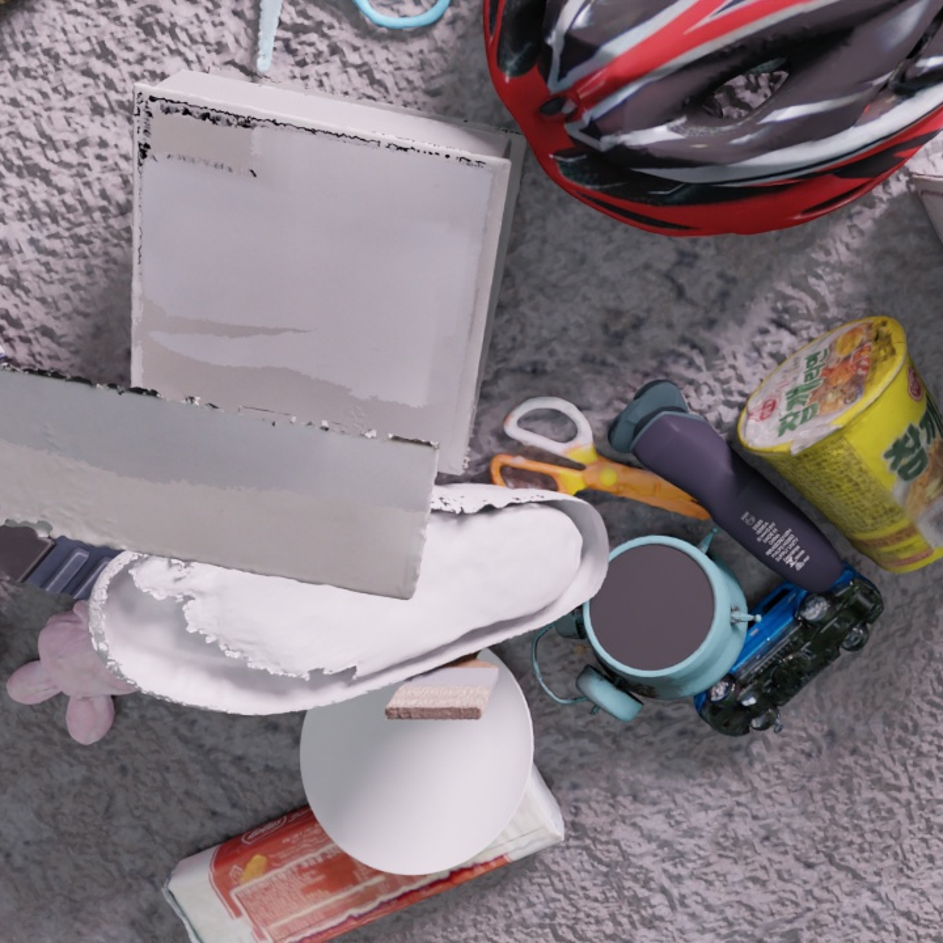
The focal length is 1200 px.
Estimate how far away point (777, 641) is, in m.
0.65
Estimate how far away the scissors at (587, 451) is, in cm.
65.6
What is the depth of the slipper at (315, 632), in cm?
57.5
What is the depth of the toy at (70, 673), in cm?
65.9
